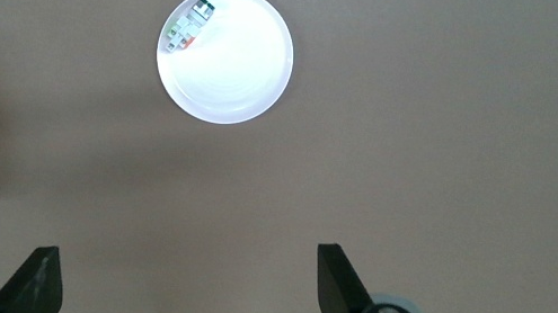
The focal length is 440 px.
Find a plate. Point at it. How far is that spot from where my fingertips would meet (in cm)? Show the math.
Where the fingertips would meet: pixel (189, 253), depth ≈ 16.4 cm
Plate: pixel (229, 77), depth ≈ 60.8 cm
Forward = object depth − fingertip depth = 60.8 − 16.4 = 44.4 cm
Right of the fingertips ≈ 2.7 cm
Down from the fingertips ≈ -8.5 cm
Straight-line distance = √(forward² + right² + down²) = √(44.4² + 2.7² + (-8.5)²) = 45.3 cm
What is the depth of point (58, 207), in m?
0.65
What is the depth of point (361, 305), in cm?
11.3
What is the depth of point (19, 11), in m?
0.61
